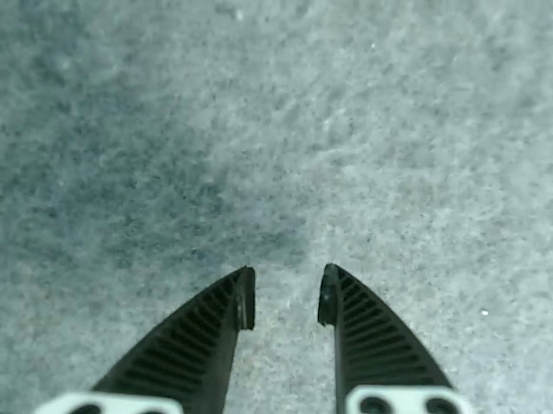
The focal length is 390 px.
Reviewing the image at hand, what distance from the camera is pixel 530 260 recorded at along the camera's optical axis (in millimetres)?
136

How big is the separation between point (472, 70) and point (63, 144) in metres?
0.14

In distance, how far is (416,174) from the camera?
0.13 meters

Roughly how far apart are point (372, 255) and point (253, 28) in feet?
0.28

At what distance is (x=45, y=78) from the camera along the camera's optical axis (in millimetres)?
127

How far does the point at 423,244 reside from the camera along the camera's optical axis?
136 millimetres

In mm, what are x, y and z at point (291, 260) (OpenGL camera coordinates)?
(2, -18, -136)

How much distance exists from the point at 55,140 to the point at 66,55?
0.090ft

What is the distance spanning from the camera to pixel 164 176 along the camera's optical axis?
0.13 metres

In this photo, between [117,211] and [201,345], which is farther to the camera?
[117,211]

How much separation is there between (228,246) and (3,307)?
0.275 feet

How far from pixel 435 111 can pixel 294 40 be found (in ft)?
0.17

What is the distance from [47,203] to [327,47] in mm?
107

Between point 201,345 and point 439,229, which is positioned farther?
point 439,229

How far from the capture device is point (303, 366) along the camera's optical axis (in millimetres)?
142

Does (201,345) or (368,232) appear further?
(368,232)

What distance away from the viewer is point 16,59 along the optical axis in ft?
0.41

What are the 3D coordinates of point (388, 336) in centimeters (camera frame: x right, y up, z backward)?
(2.3, -3.0, -9.0)

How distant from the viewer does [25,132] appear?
0.13 metres

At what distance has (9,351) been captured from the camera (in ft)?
0.46

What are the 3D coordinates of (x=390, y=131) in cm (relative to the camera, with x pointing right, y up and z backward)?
(3.4, 2.5, -12.9)
